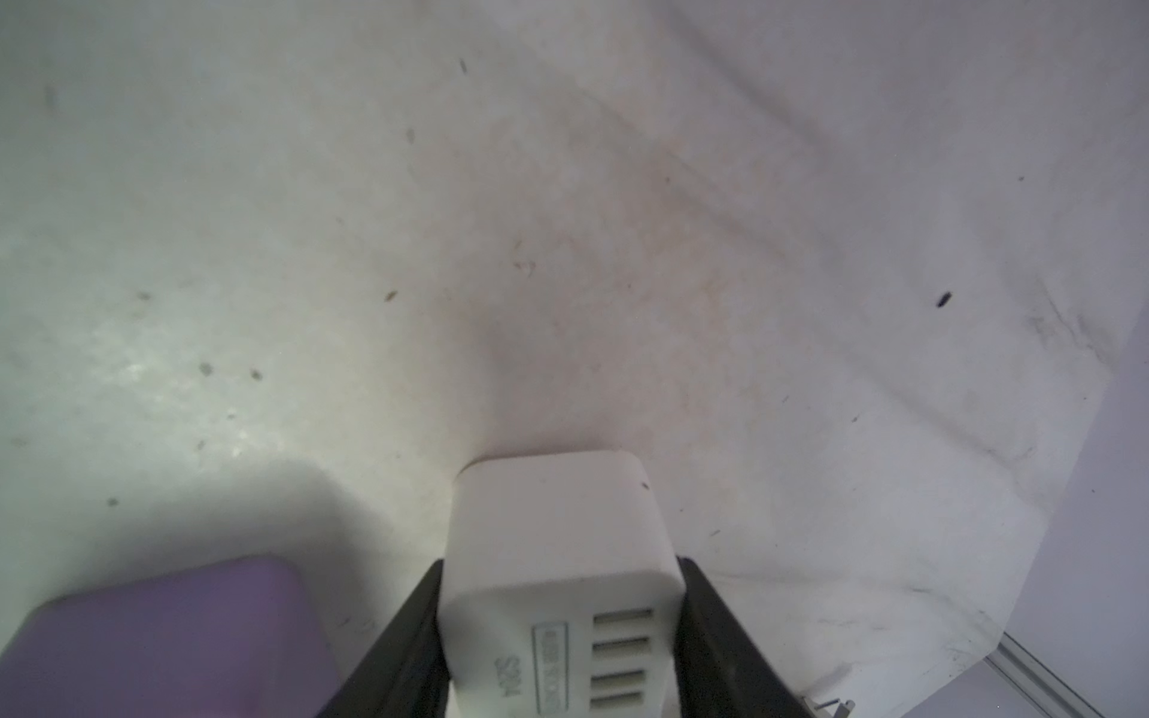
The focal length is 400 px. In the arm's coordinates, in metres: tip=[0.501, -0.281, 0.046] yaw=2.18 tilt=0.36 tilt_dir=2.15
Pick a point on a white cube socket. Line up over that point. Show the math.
White cube socket: pixel (555, 545)
Spot straight below the gripper: (567, 581)
Offset right in the picture ~ -0.005 m
Offset up in the picture ~ 0.021 m
Picture right, in the arm's axes = (cos(yaw), sin(yaw)) = (cos(2.18), sin(2.18)) = (-0.572, 0.820)
Picture up, in the arm's axes = (-sin(yaw), cos(yaw)) = (-0.820, -0.572)
Move = offset right * picture right + offset up * picture up = -0.005 * (-0.572, 0.820) + 0.021 * (-0.820, -0.572) = (-0.014, -0.016) m
New position = tip + move = (0.501, -0.281) + (-0.014, -0.016) = (0.487, -0.297) m
Length of the move = sqrt((-0.014)**2 + (-0.016)**2) = 0.021 m
Lined up already (within 0.02 m)? 0.021 >= 0.02, so no
